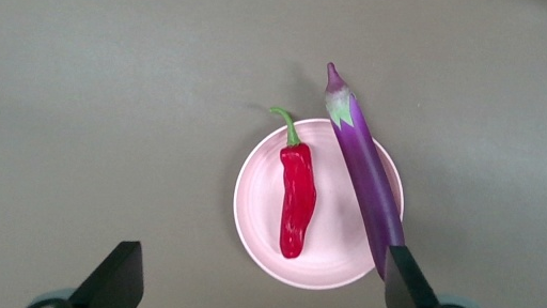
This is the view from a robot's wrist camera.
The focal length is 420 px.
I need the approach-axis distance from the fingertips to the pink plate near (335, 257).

320 millimetres

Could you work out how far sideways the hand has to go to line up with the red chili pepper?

right 15 millimetres

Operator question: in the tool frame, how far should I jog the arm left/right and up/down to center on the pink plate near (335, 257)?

right 64 millimetres and down 139 millimetres

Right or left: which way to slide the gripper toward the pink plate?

right

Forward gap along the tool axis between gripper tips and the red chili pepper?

310 millimetres

